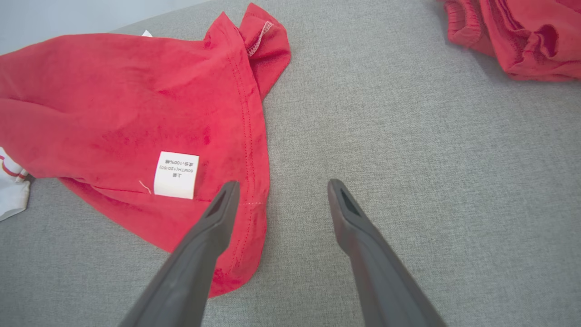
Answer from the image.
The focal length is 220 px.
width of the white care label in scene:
27 mm
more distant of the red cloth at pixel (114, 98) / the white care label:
The red cloth
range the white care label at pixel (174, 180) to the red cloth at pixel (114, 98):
117 mm
